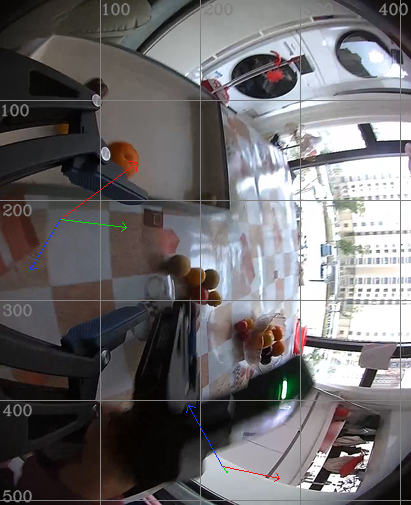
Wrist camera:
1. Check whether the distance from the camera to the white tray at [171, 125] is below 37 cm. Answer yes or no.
yes
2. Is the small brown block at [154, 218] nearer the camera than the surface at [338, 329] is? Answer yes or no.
yes
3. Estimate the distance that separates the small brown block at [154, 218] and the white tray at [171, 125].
around 13.6 cm
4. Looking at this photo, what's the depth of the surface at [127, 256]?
around 19.0 cm
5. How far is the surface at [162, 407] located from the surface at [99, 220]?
around 16.3 cm
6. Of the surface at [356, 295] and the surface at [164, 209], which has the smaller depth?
the surface at [164, 209]
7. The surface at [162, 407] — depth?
around 7.9 cm
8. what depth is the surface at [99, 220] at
around 16.9 cm
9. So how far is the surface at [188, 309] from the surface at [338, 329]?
around 307.7 cm
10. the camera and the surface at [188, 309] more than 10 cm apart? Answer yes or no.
yes
